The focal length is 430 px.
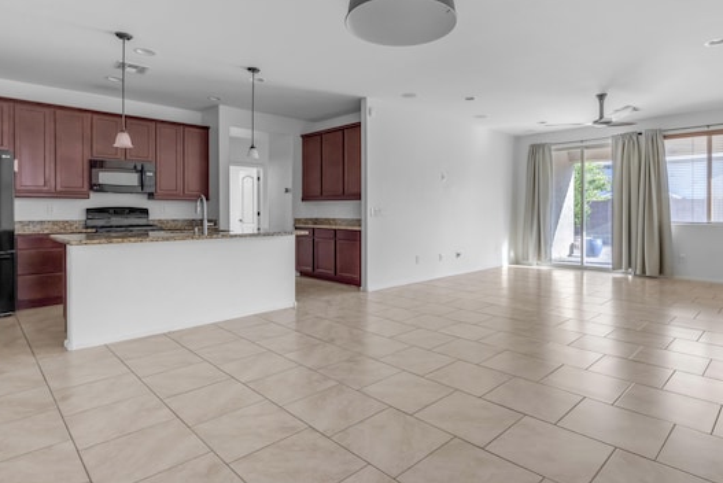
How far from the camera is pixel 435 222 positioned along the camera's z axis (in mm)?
7162

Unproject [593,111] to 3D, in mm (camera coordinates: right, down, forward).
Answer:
(3707, -2069, 6667)

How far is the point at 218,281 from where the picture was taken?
453 cm

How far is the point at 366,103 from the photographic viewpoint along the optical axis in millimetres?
6048

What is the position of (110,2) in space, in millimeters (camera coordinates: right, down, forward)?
(-1864, -1786, 3298)

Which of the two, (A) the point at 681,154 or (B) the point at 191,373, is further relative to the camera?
(A) the point at 681,154

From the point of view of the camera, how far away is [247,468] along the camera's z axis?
1948 mm

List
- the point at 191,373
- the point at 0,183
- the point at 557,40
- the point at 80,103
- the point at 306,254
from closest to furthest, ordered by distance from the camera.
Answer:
1. the point at 191,373
2. the point at 557,40
3. the point at 0,183
4. the point at 80,103
5. the point at 306,254

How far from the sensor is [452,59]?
4.42m

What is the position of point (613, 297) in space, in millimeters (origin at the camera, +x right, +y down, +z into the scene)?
(3367, 739, 5561)

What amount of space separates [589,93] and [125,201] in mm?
6532

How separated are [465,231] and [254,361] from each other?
5374 millimetres

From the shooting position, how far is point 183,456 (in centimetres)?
205

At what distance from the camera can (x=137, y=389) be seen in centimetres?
285

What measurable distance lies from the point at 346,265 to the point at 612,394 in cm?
440

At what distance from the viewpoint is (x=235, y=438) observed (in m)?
2.21

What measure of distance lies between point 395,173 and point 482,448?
4.85m

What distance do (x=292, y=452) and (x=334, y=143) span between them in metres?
5.45

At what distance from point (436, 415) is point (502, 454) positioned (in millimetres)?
474

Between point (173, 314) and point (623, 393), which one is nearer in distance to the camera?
point (623, 393)

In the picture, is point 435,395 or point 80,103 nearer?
point 435,395

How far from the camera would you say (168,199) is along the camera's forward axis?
21.4 ft

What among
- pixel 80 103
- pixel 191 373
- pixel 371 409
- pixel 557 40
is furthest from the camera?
pixel 80 103
